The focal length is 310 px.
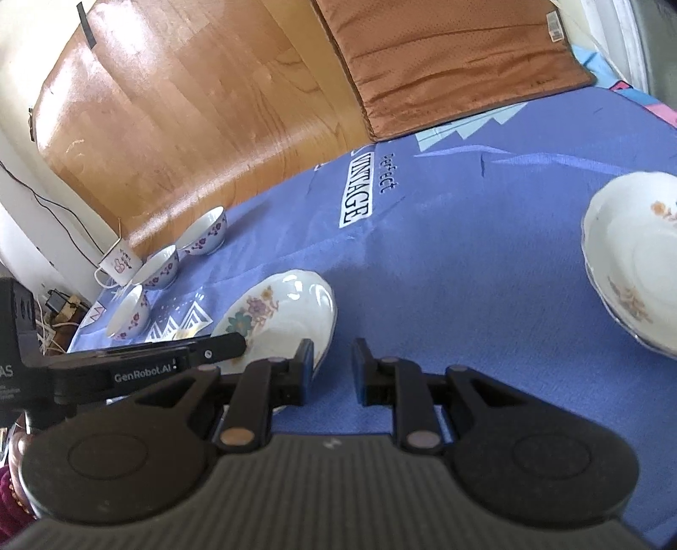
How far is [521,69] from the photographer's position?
0.34m

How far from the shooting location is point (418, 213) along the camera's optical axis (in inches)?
9.57

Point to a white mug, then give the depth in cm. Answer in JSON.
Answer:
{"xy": [118, 262], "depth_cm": 60.7}

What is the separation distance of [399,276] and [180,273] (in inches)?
14.29

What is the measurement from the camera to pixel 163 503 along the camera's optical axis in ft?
0.11

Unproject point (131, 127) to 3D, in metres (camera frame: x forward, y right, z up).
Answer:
(0.517, -0.415, 0.301)

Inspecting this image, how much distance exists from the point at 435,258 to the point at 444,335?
0.199 feet

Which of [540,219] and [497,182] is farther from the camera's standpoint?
[497,182]

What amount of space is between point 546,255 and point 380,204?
6.39 inches

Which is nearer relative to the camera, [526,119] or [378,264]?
[378,264]

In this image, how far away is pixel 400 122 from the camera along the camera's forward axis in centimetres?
42.5

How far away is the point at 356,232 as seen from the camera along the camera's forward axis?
0.898 feet

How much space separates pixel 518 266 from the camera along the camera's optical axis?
0.530 feet

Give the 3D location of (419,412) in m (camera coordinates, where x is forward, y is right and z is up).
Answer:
(0.065, 0.020, -0.032)

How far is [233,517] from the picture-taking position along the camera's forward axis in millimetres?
35

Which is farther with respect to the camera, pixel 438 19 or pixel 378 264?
pixel 438 19

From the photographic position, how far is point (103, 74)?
0.42 metres

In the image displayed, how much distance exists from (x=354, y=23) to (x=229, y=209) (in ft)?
1.26
